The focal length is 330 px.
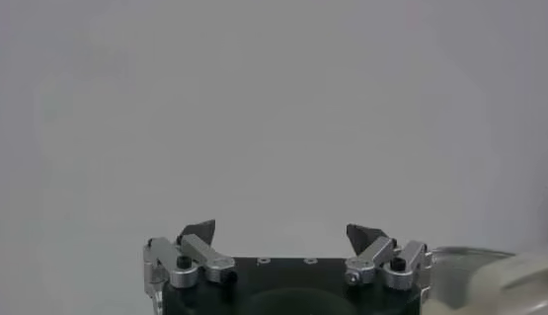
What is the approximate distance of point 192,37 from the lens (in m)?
0.46

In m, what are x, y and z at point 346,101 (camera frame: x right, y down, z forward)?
(0.121, -0.095, 0.548)

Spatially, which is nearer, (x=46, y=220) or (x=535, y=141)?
(x=46, y=220)

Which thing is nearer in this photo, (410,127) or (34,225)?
(34,225)

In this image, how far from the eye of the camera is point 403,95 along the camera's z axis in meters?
0.58

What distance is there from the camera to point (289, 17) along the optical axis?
1.623 feet

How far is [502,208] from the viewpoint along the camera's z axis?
28.67 inches

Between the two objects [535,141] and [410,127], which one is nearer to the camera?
[410,127]

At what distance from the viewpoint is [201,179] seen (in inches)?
19.96

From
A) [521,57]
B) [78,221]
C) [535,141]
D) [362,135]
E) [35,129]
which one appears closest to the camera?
[35,129]

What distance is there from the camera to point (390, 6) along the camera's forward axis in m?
0.54

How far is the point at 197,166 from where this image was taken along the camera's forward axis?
50.1cm

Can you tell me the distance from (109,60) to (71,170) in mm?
163

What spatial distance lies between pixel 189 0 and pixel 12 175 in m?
0.34

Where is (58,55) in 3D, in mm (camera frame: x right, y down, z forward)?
(-285, -134, 415)

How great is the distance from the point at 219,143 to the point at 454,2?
48.6 cm

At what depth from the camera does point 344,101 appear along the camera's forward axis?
0.55m

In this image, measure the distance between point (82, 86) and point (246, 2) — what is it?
260 mm

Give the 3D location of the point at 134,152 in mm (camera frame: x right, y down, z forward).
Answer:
(-205, -7, 470)

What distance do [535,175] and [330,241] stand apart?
51.1 centimetres

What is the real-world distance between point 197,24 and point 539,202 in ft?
2.74

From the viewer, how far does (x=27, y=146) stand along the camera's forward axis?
427 mm

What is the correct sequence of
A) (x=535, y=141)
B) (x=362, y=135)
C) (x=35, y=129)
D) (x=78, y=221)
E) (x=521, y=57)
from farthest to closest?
(x=535, y=141), (x=521, y=57), (x=362, y=135), (x=78, y=221), (x=35, y=129)
